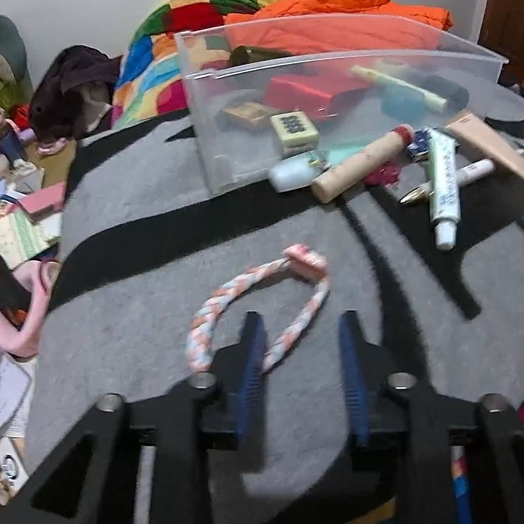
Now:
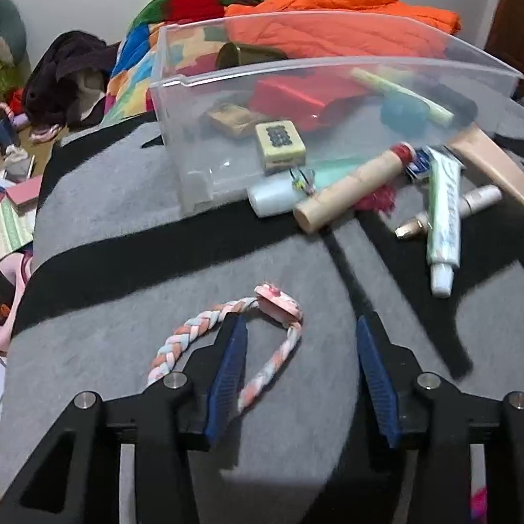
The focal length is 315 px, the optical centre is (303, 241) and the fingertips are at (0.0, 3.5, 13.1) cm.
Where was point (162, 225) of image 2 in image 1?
[193, 204]
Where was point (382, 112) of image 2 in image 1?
[383, 103]
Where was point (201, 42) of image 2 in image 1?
[203, 51]
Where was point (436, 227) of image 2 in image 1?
[437, 191]
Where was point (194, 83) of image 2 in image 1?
[222, 76]
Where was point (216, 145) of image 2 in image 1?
[234, 136]
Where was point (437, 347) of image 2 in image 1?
[448, 292]
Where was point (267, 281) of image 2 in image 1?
[295, 243]
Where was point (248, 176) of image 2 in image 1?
[267, 160]
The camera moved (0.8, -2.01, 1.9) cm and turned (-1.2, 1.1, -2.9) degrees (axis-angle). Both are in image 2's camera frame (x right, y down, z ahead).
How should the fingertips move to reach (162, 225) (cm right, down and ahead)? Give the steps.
In image 1: (193, 204)
Lens distortion: small
With the camera's turn undone = (193, 204) rotated by (1.2, -1.1, 2.9) degrees = (188, 191)
Parallax in y = 191 − 225 = -34 px
Pixels from centre = 191 − 241 = -50 px
Depth = (focal length × move down − pixels from centre × move ahead) ÷ parallax = (315 × (-2.01) − (-50) × 1.9) ÷ (-34) = (-633.15 − (-95)) ÷ (-34) = -538.15 ÷ (-34) = 15.8 cm
Right of the camera ≈ -7.6 cm
Down from the camera ≈ -0.9 cm
Offset = (right, down, depth) − fingertips = (-7.6, -0.9, 15.8) − (0.0, 3.5, 13.1) = (-7.6, -4.4, 2.7) cm
Between the fingers? no
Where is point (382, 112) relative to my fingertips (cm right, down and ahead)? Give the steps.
In image 1: (383, 103)
Lens distortion: too large to triangulate
Depth ≈ 16.8 cm
Right of the camera ≈ 4.6 cm
Down from the camera ≈ -7.5 cm
Offset = (right, down, depth) − fingertips = (4.6, -7.5, 16.8) − (0.0, 3.5, 13.1) = (4.6, -11.0, 3.7) cm
Between the fingers? no
